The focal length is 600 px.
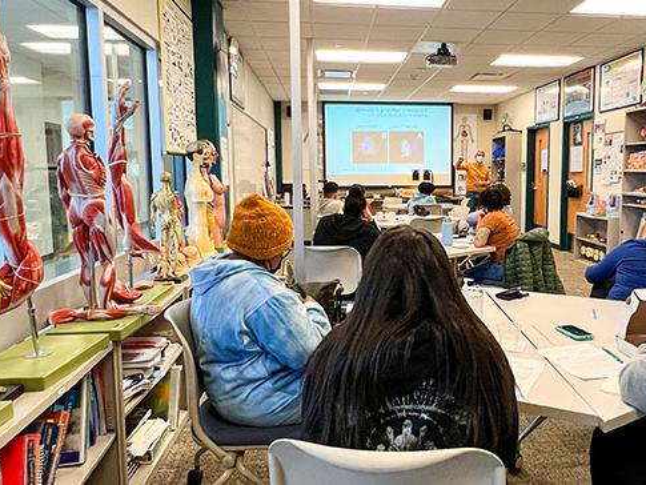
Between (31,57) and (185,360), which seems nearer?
(185,360)

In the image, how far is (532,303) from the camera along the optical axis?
248 centimetres

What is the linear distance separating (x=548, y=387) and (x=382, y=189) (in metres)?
10.1

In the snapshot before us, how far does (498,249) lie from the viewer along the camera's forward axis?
13.6 ft

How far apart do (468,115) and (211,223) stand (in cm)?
946

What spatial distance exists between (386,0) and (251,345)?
3783 millimetres

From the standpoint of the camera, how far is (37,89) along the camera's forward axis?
264 cm

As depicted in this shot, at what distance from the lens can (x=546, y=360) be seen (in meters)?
1.76

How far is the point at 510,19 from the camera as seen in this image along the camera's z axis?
203 inches

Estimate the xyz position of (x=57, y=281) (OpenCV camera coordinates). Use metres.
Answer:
(-0.94, 0.14, 2.29)

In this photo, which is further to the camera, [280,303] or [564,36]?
[564,36]

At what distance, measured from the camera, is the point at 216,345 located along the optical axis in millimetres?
1894

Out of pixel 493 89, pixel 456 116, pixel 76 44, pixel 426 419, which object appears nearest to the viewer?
pixel 426 419

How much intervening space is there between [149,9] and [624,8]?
12.3 feet

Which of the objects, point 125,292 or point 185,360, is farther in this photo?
point 125,292

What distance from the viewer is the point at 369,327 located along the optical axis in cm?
121

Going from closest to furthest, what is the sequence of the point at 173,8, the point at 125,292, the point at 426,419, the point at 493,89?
the point at 426,419 < the point at 125,292 < the point at 173,8 < the point at 493,89

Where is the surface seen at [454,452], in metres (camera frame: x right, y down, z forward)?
(0.22, 0.34, 0.96)

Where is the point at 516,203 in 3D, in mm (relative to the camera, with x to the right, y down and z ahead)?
(3498, -709, 10440)

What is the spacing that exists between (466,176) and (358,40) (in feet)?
15.0

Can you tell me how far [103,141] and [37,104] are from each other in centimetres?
42

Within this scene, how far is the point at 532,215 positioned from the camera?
10.0m

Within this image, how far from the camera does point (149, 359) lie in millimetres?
2333
